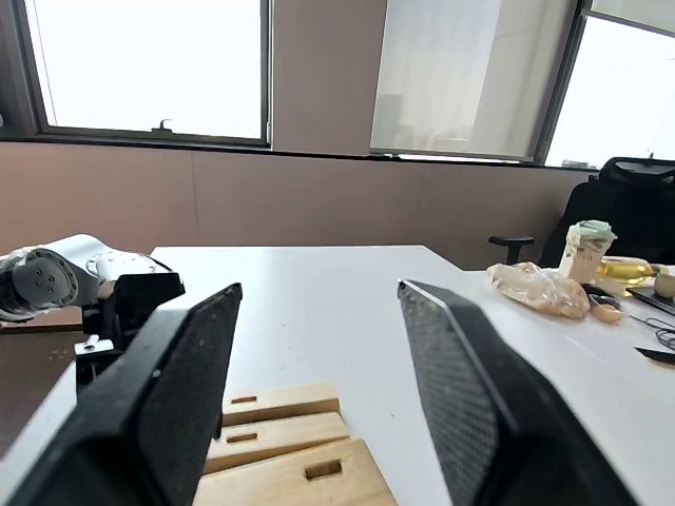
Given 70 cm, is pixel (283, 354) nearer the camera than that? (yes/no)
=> yes
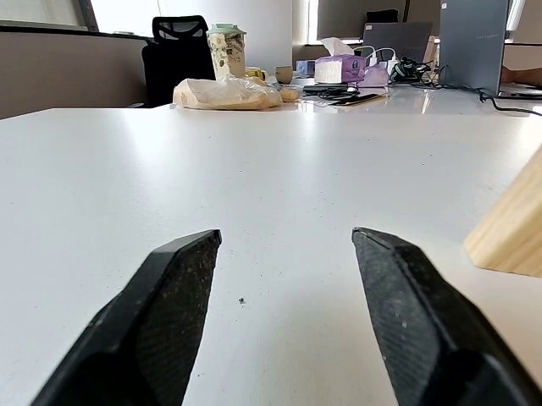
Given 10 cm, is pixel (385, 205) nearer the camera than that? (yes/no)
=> no
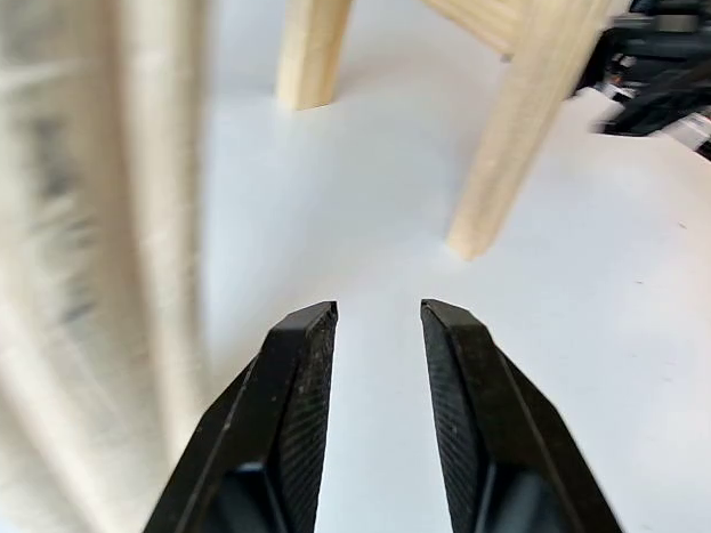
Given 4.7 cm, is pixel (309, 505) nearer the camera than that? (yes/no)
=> no
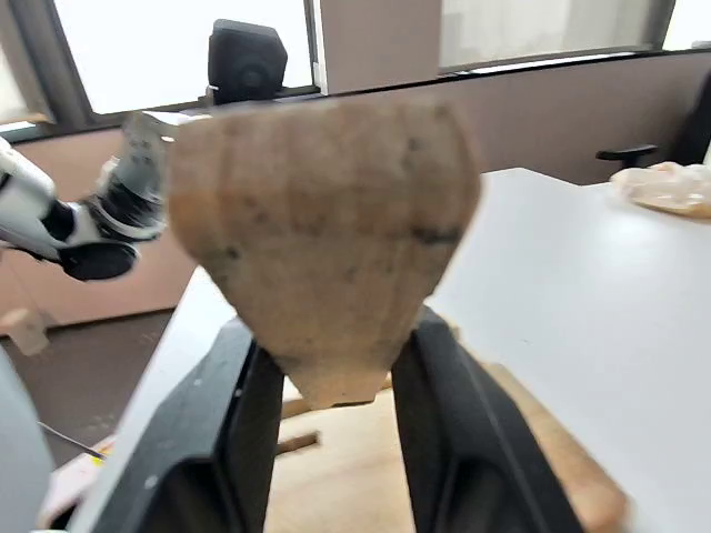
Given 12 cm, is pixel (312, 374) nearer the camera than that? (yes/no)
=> yes
